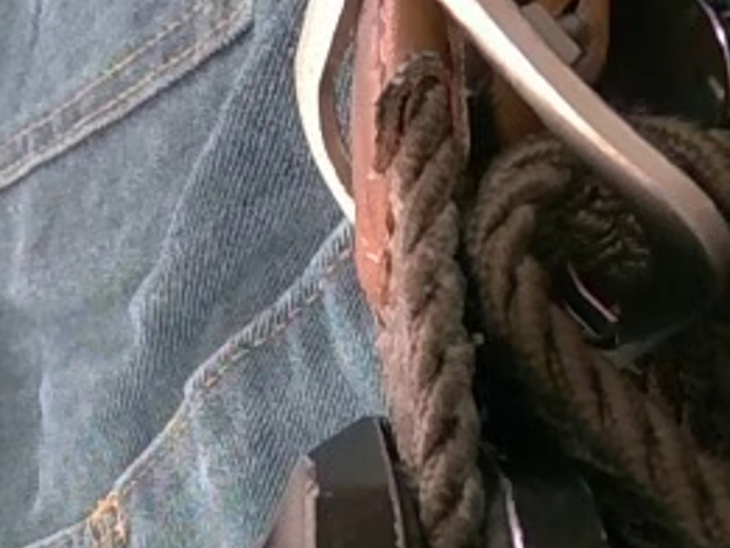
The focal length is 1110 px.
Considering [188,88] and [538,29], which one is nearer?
[538,29]

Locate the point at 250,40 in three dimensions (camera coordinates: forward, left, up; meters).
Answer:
(0.169, 0.018, 0.035)

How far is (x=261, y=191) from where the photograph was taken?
16.4 cm

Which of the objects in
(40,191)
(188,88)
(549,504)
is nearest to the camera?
(549,504)

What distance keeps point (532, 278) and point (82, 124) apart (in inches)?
6.08

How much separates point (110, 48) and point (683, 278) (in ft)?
0.491

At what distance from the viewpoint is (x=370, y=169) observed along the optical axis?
8.7cm

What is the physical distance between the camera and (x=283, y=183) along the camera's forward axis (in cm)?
16.1

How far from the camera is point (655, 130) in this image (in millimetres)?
84

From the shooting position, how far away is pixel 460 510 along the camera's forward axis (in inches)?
2.80

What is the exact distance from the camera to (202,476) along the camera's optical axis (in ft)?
0.560

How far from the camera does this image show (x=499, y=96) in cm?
8.7

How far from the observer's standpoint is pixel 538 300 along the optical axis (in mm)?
77

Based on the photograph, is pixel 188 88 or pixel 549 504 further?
pixel 188 88

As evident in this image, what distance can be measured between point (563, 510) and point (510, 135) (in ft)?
0.101

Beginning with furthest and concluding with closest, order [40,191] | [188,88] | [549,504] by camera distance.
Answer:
[40,191], [188,88], [549,504]

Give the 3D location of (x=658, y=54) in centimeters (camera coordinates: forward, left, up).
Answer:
(9.9, -2.5, 1.9)

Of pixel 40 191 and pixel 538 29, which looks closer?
pixel 538 29

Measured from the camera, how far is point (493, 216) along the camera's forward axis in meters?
0.079

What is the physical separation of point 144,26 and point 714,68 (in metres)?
0.124

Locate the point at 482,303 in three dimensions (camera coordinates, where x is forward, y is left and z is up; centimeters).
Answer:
(7.8, -0.8, -0.2)

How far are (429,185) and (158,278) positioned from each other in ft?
0.358

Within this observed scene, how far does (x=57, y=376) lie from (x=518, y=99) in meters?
0.157
